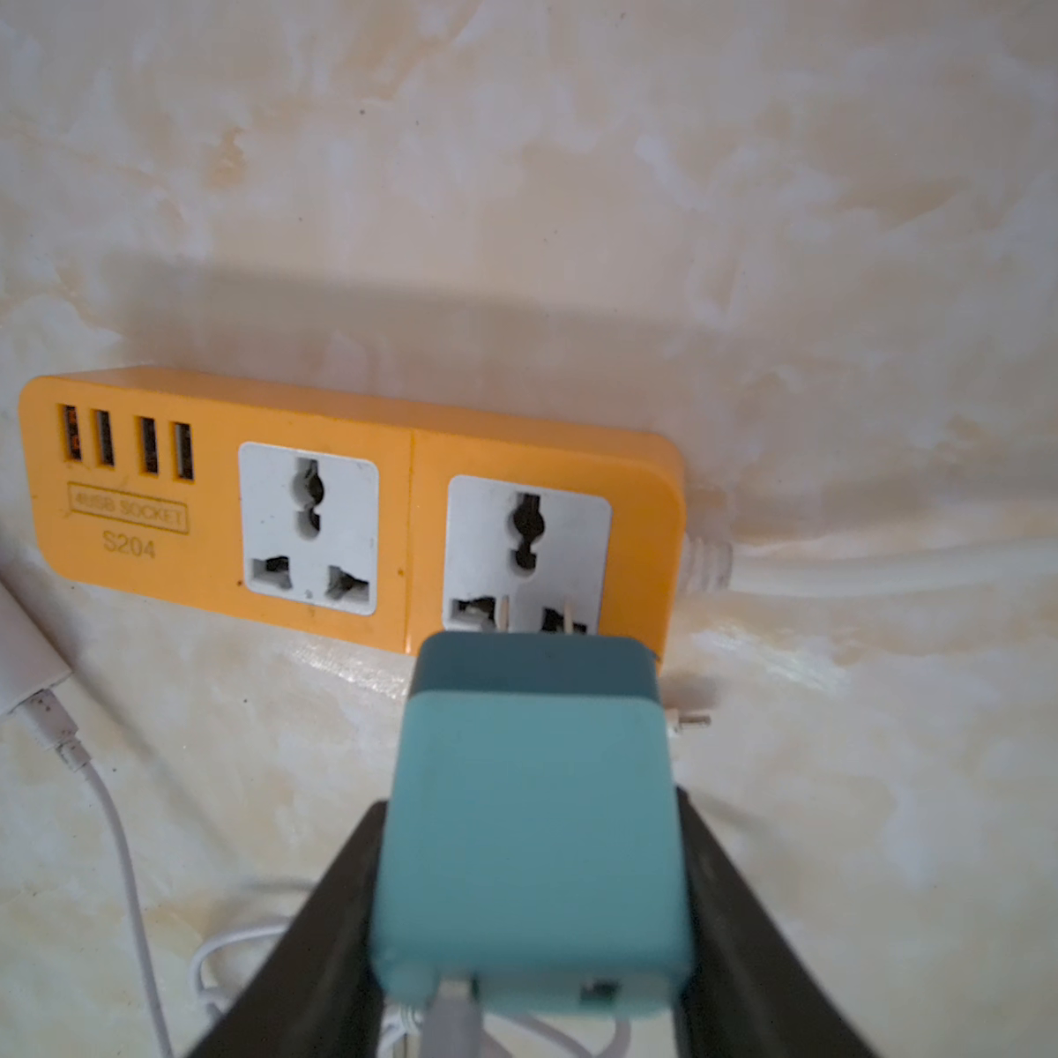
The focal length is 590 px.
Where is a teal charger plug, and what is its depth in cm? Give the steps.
Pixel: (529, 887)
Opposite edges: (385, 820), (679, 827)
Apparent size = sqrt((679 - 385)^2 + (827 - 820)^2) = 294 px
True size: about 3.9 cm
Depth = focal length * true size / apparent size = 590 * 3.9 / 294 = 7.8 cm
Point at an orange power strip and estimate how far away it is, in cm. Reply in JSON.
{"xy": [365, 519], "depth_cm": 12.6}
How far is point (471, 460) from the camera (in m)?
0.118
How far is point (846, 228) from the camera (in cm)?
12.1
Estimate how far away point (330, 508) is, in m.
0.128
